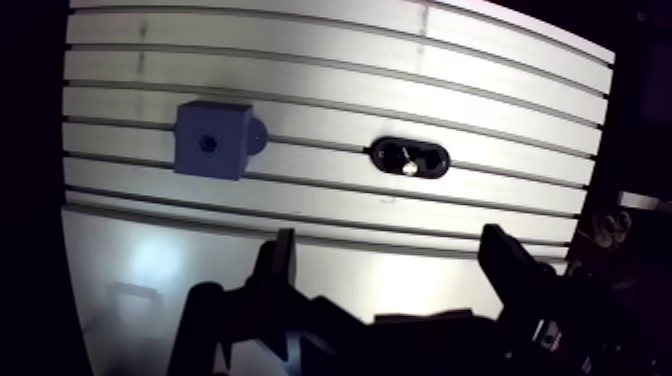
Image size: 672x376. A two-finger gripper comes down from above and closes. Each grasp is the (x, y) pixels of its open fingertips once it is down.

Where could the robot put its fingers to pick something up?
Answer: [[395, 186], [414, 135]]

